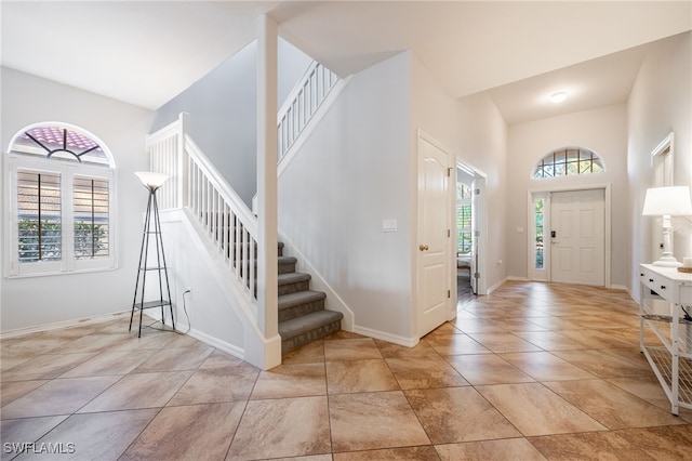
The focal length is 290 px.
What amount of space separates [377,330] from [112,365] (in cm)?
231

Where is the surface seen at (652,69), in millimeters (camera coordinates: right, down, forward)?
(3962, -2075, 3689)

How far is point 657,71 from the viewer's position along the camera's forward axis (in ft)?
11.5

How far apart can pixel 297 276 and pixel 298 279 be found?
5 centimetres

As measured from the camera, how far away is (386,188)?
9.36 feet

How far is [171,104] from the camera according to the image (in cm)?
415

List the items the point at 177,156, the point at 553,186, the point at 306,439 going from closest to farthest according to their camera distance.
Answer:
the point at 306,439 → the point at 177,156 → the point at 553,186

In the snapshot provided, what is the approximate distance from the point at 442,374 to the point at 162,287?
3232mm

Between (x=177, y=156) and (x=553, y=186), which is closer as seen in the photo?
(x=177, y=156)

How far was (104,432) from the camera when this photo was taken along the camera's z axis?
5.14 ft

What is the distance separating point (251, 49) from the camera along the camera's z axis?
198 inches

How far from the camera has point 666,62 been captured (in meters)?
3.23

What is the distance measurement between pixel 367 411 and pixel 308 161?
2.66 meters

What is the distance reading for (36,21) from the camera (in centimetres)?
230

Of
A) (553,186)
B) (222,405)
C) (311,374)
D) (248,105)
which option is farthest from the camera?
(553,186)

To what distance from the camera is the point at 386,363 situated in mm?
2381

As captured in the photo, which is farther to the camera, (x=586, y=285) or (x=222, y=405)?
(x=586, y=285)

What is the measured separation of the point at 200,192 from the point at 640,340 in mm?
4412

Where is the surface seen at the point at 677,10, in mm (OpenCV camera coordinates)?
(2562, -1701, 2207)

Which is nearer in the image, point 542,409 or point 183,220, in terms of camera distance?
point 542,409

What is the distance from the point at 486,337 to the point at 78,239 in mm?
4720

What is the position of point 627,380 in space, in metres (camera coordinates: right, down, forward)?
(2.05, 1.09, 2.07)

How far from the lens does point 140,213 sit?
151 inches
